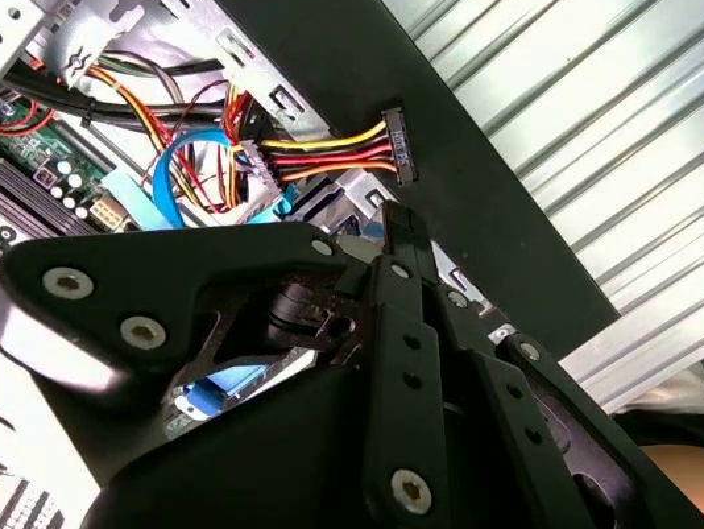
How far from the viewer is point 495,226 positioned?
188 millimetres

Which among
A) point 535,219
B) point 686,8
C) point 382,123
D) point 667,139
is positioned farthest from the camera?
point 667,139

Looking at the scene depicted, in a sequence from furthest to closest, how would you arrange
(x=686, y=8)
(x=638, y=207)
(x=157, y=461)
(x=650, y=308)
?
1. (x=650, y=308)
2. (x=638, y=207)
3. (x=686, y=8)
4. (x=157, y=461)

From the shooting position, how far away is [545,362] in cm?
12.1

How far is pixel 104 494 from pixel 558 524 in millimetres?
57

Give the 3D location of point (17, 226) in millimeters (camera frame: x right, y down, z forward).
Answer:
(-215, -25, 337)

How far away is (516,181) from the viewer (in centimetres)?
18.0

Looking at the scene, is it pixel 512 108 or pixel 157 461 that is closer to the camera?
pixel 157 461

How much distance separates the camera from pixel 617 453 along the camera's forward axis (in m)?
0.099

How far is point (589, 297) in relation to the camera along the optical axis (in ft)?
0.669

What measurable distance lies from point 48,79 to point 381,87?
0.624ft

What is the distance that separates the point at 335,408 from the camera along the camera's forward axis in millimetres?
82

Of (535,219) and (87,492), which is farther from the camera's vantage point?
(535,219)

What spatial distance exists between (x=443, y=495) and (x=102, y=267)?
5.8 cm

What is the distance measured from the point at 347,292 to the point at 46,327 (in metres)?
0.061

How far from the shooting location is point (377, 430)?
7.0 cm

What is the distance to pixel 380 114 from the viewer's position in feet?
0.547

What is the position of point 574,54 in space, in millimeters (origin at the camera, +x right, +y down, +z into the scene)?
(140, -133, 327)

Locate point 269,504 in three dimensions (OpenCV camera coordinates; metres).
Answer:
(-0.010, 0.029, 0.063)

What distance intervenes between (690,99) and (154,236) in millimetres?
378

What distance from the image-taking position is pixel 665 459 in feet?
1.619

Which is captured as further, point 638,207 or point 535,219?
point 638,207

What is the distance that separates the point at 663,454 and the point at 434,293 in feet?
1.655
